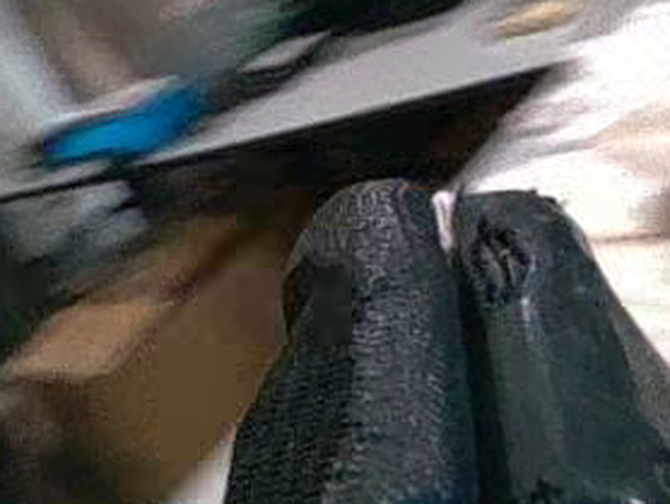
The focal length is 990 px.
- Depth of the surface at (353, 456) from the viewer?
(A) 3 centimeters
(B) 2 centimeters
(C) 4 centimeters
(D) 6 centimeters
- (D)
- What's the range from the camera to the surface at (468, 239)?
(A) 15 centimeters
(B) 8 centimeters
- (B)
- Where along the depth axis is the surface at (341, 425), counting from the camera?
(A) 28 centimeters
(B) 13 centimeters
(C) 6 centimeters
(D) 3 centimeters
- (C)
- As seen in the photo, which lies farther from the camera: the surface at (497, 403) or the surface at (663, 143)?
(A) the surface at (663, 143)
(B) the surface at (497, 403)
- (A)
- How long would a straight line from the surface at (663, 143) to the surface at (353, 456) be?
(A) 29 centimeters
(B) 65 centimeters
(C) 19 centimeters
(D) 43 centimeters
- (B)
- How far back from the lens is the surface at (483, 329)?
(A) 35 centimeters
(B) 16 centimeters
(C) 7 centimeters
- (C)
